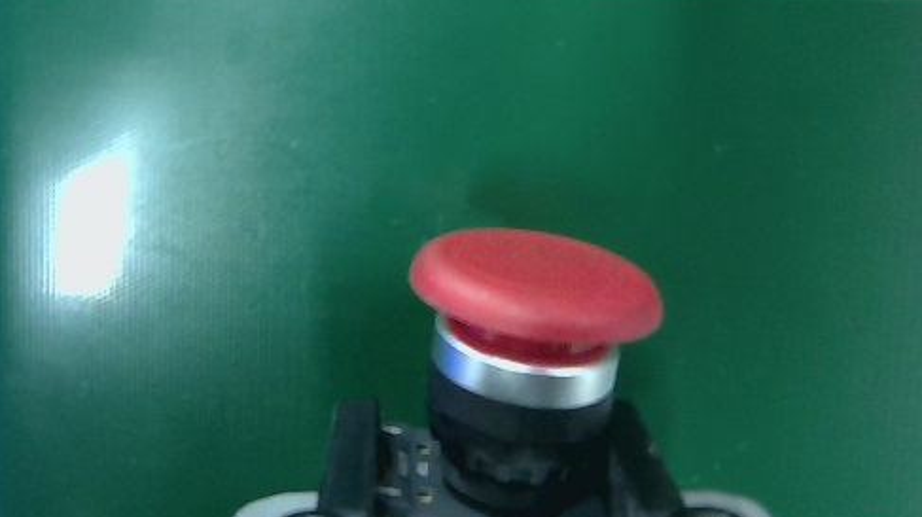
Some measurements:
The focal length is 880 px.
How far above or below the gripper's pointing line does the red button sit in the in-hand camera?
Up 0.038 meters.

What's the camera's distance to the red button?
0.129 meters.

How far apart sideways are the gripper tips and the red button, and in what direction?
Right 0.005 meters.

